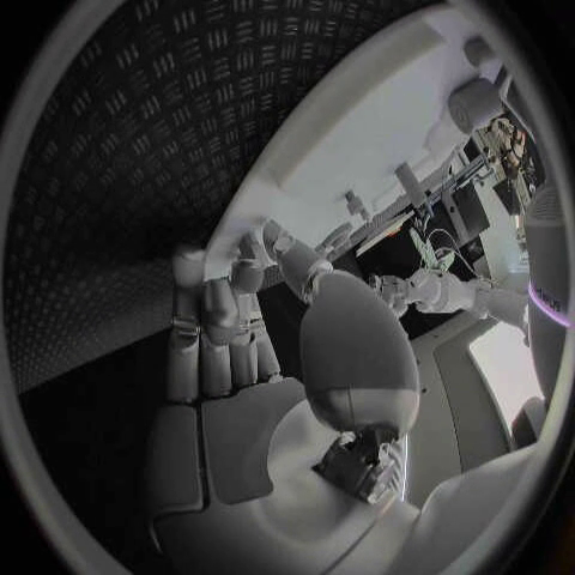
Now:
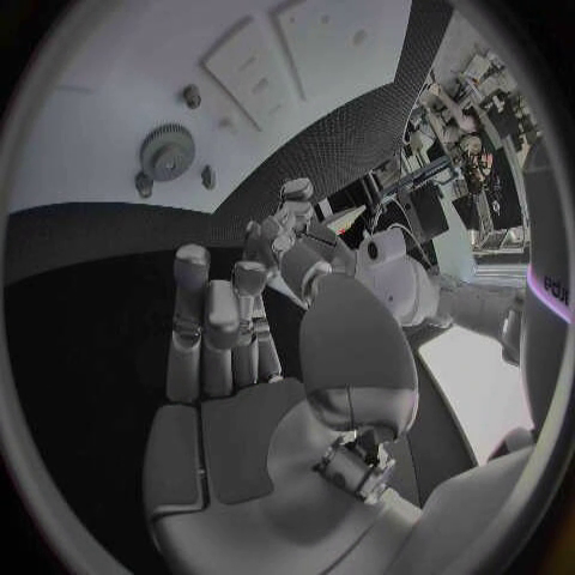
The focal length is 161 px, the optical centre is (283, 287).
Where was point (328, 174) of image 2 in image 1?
[395, 209]
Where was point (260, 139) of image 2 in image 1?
[372, 214]
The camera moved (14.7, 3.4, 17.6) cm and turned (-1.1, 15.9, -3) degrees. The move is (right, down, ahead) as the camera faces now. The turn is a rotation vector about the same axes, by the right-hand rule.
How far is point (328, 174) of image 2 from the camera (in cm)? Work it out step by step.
Same point in image 1: (395, 209)
Lens distortion: too large to triangulate
Depth by eye ~ 40.2 cm
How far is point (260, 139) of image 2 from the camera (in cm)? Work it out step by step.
Same point in image 1: (372, 214)
Lens distortion: too large to triangulate
Depth by eye ~ 19.0 cm
